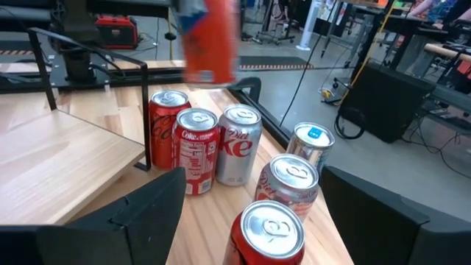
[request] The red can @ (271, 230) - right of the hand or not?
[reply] yep
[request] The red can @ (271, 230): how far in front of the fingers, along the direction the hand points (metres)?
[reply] 0.061 metres or so.
